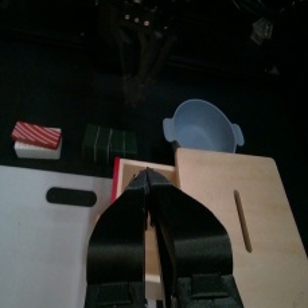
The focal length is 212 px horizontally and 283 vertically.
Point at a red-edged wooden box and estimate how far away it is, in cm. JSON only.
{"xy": [232, 199], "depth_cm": 26.3}
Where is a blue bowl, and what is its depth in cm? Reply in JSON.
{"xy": [203, 122], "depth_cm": 43.4}
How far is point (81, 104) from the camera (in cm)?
44.9
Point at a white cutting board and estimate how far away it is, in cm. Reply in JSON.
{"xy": [39, 219], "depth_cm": 32.3}
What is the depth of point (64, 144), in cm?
39.4
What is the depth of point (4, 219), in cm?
31.5
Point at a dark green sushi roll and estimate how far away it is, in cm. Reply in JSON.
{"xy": [104, 141], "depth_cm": 36.7}
